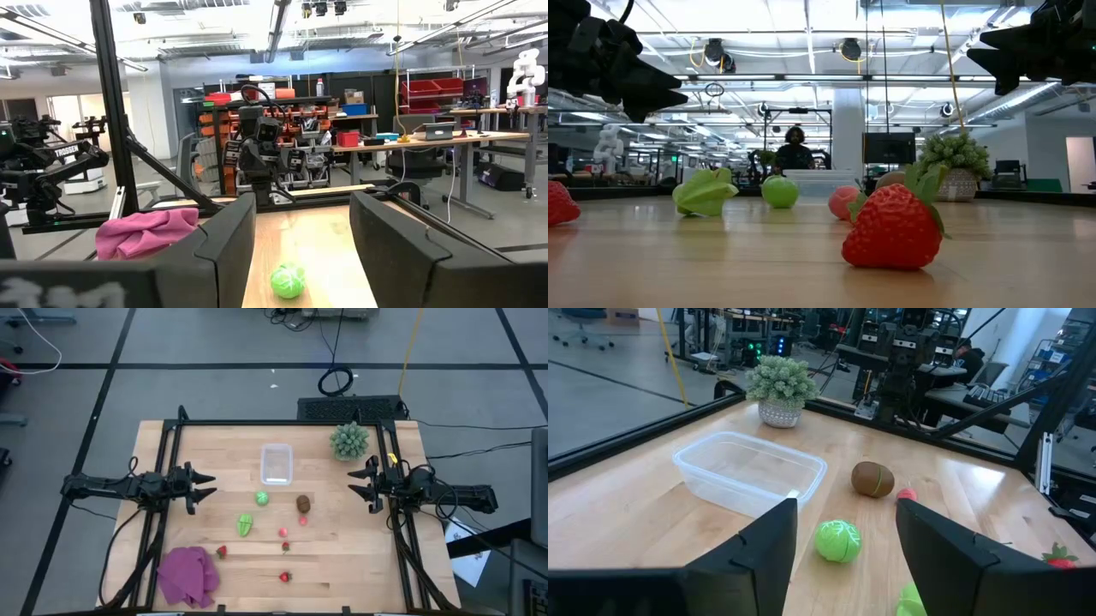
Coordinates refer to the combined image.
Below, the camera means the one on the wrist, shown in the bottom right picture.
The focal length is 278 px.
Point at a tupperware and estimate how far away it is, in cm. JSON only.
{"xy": [751, 471], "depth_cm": 42.0}
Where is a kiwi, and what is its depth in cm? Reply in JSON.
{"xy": [871, 479], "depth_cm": 41.3}
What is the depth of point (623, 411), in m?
2.266
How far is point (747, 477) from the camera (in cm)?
40.4
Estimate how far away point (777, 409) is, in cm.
55.8
